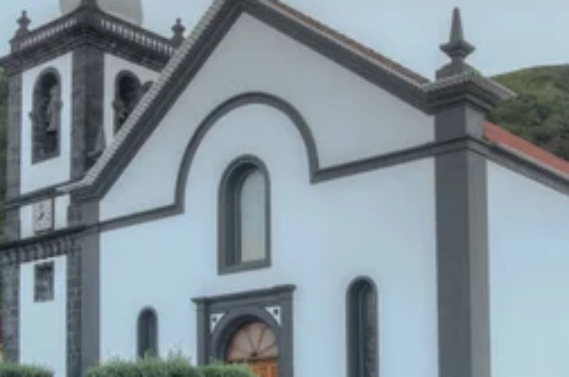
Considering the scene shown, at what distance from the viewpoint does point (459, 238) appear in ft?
65.6

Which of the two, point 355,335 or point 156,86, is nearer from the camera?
point 355,335

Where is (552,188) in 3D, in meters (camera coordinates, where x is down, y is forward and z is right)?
(0.00, 23.37, 5.33)

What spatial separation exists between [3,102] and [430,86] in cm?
5880

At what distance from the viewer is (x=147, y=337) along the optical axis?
1015 inches

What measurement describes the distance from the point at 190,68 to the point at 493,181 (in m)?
7.60

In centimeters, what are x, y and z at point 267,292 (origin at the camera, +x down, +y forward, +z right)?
(202, 2285, -33)

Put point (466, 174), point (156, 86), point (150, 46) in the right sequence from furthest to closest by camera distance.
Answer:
1. point (150, 46)
2. point (156, 86)
3. point (466, 174)

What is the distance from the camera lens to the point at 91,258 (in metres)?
27.2

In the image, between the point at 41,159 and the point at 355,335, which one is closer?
the point at 355,335

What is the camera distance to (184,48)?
25.2 metres

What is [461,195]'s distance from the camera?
66.1 ft

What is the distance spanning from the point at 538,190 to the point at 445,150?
323cm

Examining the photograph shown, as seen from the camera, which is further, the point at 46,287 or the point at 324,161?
the point at 46,287

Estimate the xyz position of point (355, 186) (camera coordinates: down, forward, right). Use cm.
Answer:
(-4, 2193, 132)

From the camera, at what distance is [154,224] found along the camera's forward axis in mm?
25817

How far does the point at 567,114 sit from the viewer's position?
230 feet

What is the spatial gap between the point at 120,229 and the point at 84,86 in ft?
14.4

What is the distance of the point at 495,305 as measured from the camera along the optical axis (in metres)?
20.8

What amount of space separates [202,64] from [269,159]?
304 cm

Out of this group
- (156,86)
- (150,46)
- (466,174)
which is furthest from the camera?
(150,46)

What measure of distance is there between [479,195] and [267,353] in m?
5.54

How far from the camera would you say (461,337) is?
19.6 metres
